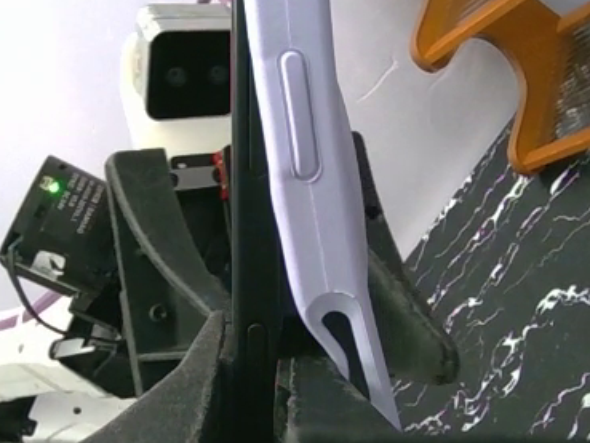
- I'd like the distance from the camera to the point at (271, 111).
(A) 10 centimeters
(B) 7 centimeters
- (A)
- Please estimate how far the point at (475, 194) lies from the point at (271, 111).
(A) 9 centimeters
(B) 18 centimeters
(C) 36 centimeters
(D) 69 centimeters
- (D)
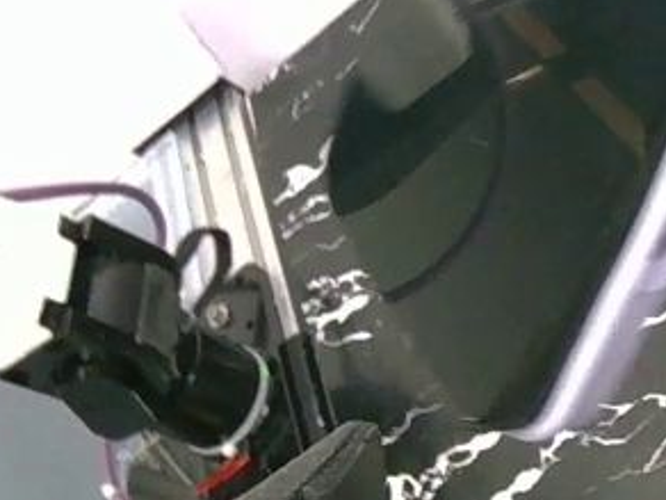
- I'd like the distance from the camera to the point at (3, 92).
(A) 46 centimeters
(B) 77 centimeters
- (B)
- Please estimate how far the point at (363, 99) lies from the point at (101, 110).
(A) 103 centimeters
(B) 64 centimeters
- (B)
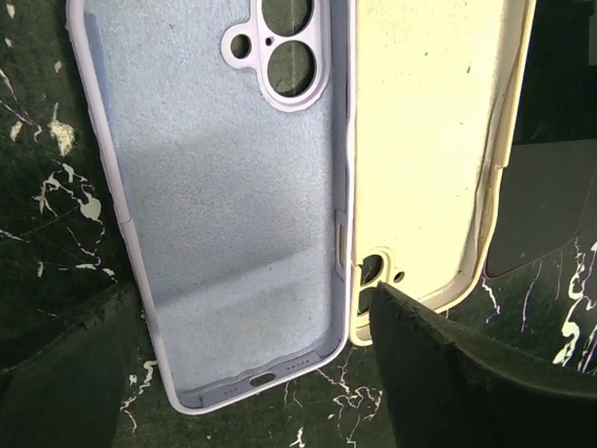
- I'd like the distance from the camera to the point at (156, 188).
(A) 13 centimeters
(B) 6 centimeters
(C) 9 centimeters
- (A)
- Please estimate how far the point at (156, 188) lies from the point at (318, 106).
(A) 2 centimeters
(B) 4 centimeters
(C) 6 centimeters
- (C)
